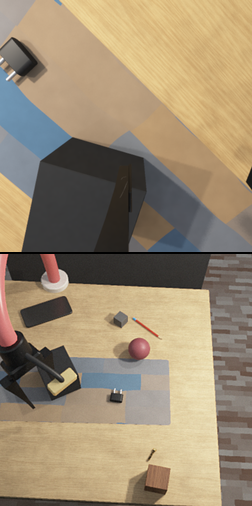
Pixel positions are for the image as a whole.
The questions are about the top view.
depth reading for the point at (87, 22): 213 mm.
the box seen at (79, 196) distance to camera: 162 mm.
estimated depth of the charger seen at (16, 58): 210 mm.
